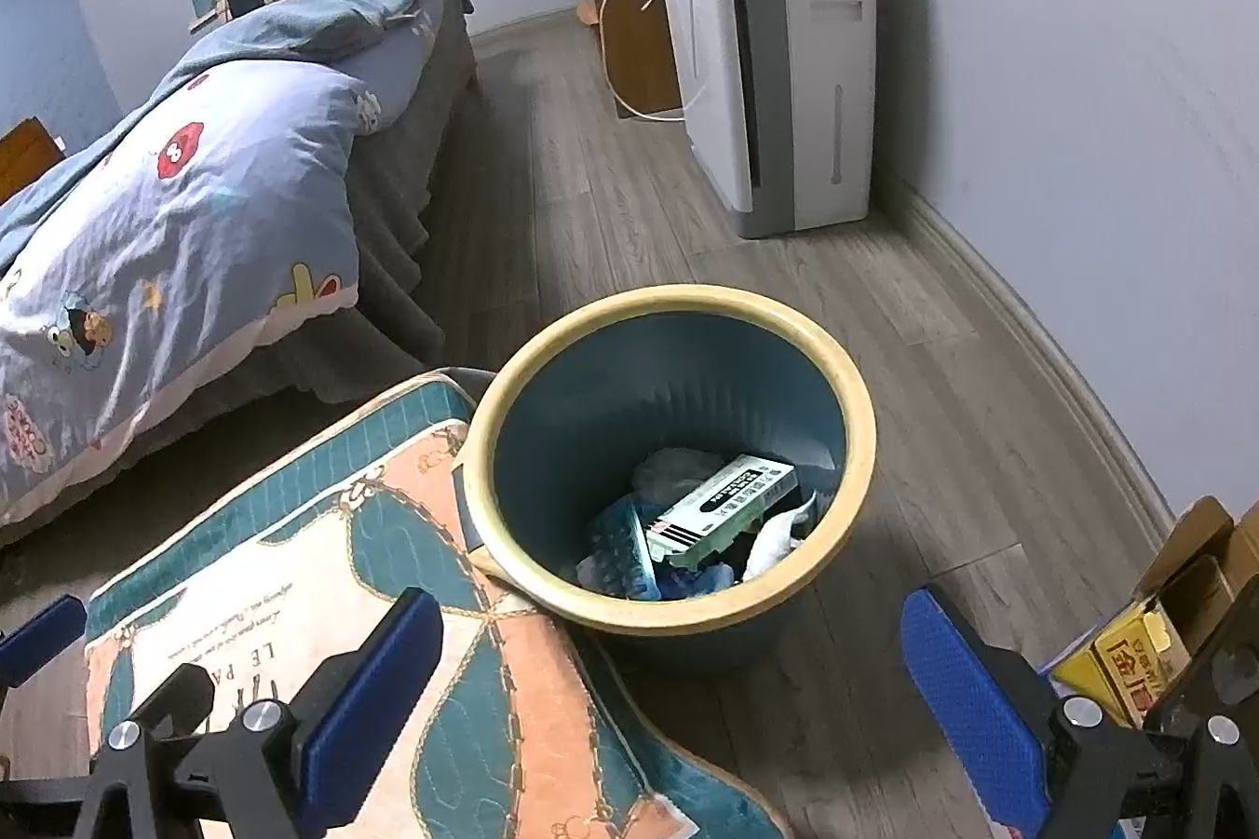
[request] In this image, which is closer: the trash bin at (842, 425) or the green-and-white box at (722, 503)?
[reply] trash bin
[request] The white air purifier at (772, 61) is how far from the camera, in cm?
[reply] 64.9
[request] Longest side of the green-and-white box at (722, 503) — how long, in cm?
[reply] 14.0
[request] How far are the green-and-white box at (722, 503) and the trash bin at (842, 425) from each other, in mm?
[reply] 149
